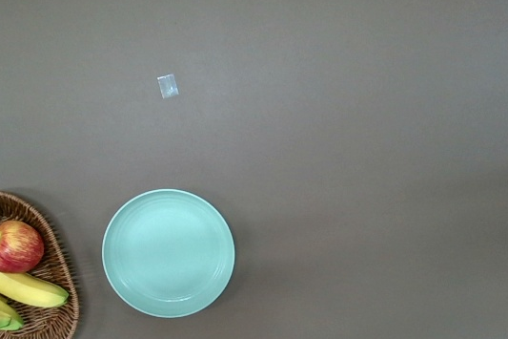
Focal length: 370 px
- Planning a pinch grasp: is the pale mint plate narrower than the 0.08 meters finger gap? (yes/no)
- no
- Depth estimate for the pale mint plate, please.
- 0.571 meters
